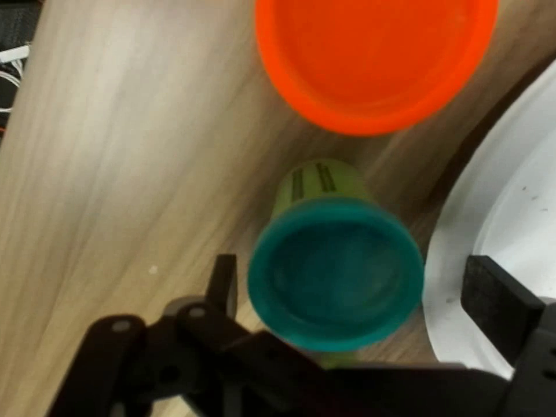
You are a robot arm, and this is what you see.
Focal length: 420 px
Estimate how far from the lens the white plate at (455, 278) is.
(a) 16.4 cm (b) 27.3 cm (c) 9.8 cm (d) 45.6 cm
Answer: a
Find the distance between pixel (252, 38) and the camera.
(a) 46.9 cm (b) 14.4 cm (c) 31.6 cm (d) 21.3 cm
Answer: b
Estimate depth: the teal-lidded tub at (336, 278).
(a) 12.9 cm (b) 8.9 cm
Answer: a
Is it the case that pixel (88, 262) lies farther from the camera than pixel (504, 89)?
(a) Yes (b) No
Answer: a
